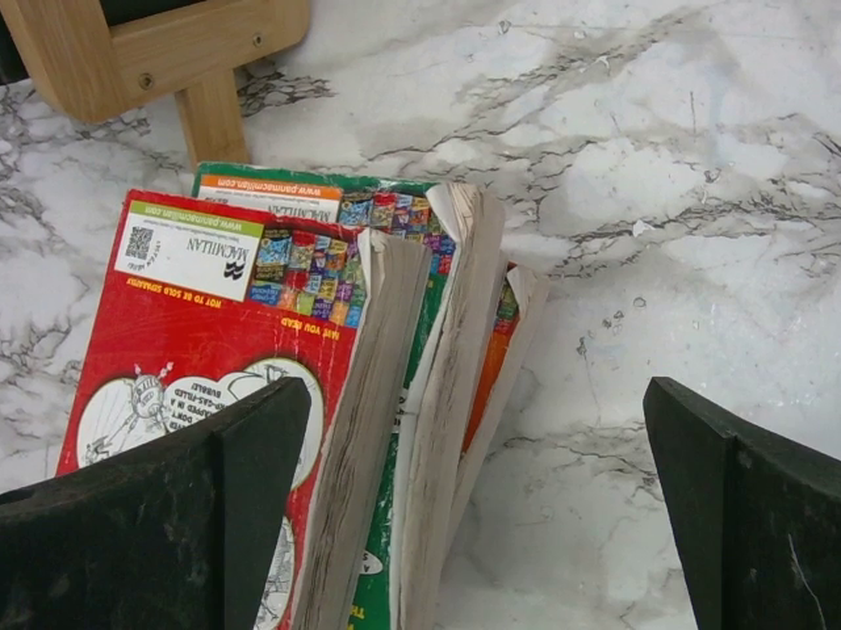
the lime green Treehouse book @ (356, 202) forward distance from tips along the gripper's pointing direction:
8.7 cm
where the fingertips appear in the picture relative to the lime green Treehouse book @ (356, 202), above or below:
below
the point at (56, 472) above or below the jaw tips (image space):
below
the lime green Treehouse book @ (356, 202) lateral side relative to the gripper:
left
